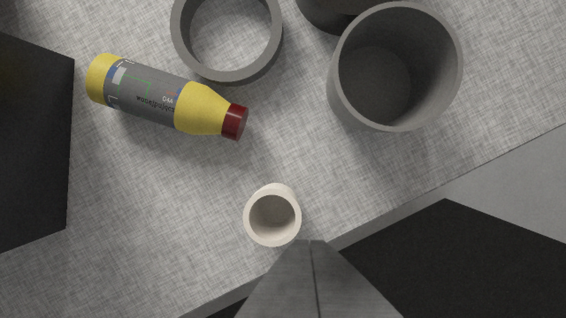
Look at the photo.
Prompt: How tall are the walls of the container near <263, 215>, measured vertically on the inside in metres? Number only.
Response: 0.047

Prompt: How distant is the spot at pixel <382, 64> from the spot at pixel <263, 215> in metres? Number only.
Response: 0.171

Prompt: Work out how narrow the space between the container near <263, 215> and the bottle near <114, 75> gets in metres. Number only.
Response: 0.044

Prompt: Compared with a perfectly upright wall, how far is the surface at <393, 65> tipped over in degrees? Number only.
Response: 90

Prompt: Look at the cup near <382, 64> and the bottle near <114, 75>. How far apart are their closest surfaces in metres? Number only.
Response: 0.067

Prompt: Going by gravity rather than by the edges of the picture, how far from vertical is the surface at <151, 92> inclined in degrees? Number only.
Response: 86

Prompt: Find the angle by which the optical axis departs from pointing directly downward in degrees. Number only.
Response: 4

